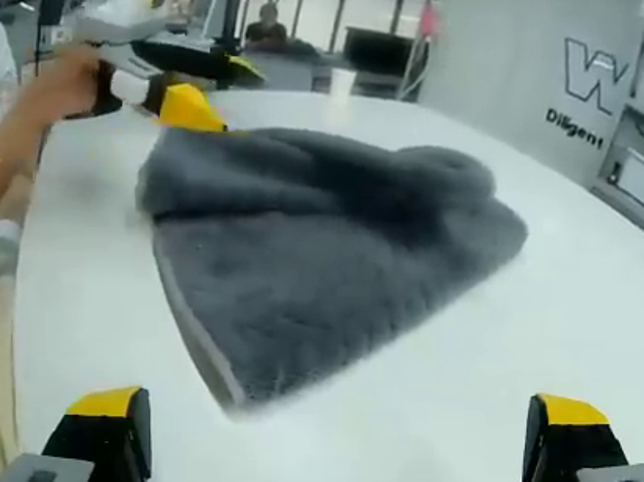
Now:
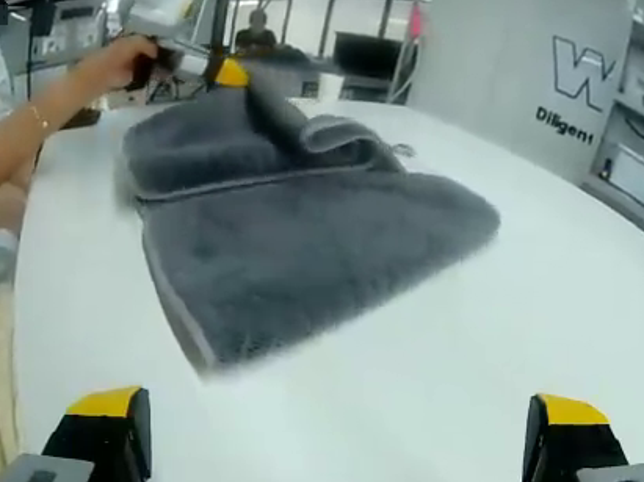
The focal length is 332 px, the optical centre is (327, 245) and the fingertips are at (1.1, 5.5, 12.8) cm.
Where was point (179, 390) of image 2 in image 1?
[193, 409]
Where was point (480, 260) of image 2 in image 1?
[508, 274]
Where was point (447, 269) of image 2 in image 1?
[478, 285]
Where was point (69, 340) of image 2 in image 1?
[75, 348]
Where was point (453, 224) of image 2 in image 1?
[483, 238]
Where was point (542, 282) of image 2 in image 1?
[559, 291]
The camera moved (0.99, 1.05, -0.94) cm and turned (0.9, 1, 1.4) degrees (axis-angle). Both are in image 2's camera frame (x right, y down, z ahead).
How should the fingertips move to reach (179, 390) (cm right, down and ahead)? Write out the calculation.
In image 1: (193, 409)
Lens distortion: too large to triangulate
Depth by eye ≈ 14.2 cm
Right of the camera ≈ -7.3 cm
Down from the camera ≈ 7.2 cm
Offset = (right, down, depth) - fingertips = (-7.3, 7.2, 14.2) - (1.1, 5.5, 12.8) = (-8.4, 1.7, 1.4) cm
Would the fingertips close on that exact spot? no
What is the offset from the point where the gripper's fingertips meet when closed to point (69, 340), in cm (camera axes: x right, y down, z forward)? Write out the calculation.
In image 1: (75, 348)
Lens distortion: too large to triangulate
Depth by eye ≈ 14.4 cm
Right of the camera ≈ -15.0 cm
Down from the camera ≈ 5.5 cm
Offset = (right, down, depth) - fingertips = (-15.0, 5.5, 14.4) - (1.1, 5.5, 12.8) = (-16.1, 0.0, 1.6) cm
Would the fingertips close on that exact spot? no
